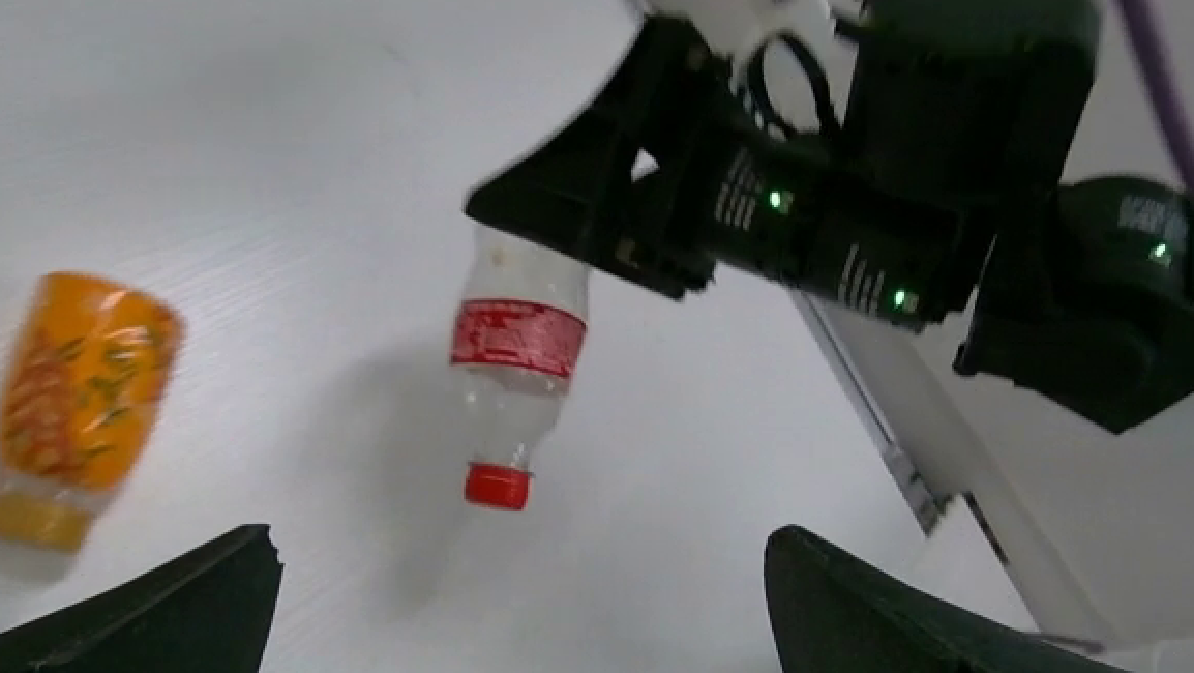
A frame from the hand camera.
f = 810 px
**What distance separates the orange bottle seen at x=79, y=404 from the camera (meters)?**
Around 0.333 meters.

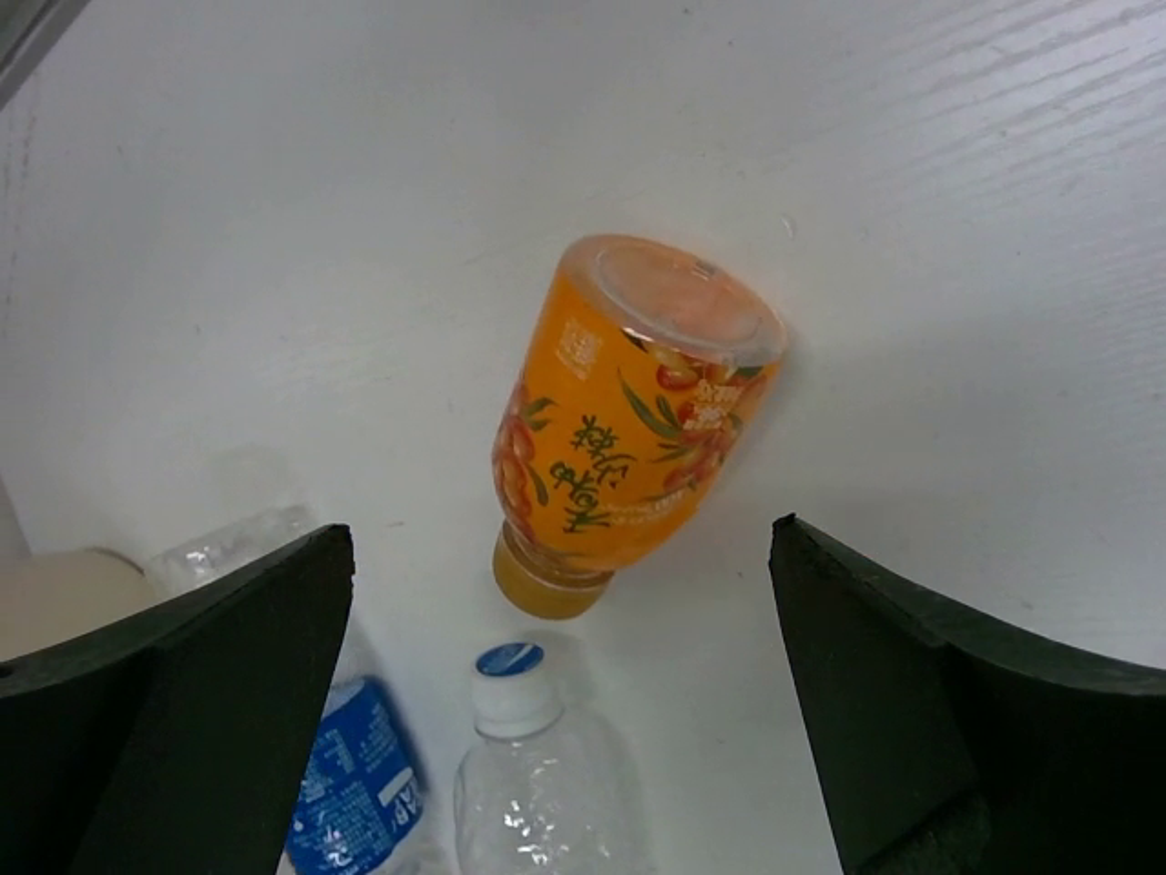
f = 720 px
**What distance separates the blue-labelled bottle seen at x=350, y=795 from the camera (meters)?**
Around 0.308 meters.

